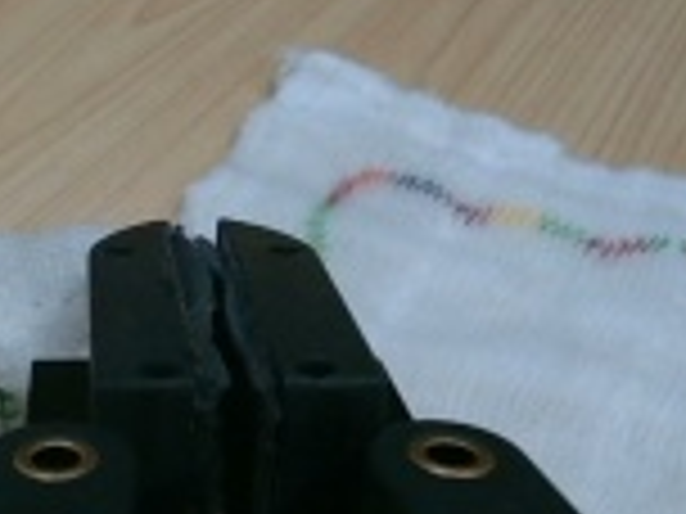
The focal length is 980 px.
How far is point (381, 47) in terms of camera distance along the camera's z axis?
0.885ft

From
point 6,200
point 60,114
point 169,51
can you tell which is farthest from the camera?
point 169,51

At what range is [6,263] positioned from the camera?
0.108 meters

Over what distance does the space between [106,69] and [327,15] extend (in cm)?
6.3

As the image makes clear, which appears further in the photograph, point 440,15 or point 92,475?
point 440,15

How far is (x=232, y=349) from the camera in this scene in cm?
9.2

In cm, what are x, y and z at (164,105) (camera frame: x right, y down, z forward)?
(-4.5, -3.8, 24.4)

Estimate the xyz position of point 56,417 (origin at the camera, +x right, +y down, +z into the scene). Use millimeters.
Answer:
(-26, 14, 85)

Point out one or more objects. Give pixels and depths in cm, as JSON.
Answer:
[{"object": "cloth", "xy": [634, 358], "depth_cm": 21.5}]

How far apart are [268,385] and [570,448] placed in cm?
12.6

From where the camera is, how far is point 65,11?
0.863 feet

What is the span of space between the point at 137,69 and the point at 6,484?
0.646ft

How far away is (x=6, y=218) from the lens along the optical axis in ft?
0.699

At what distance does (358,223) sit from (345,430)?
0.147 metres

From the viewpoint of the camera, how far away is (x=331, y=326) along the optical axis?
0.301 ft

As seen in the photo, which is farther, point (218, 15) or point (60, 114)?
point (218, 15)

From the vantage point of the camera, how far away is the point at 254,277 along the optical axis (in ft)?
0.325

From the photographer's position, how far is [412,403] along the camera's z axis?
7.83 inches
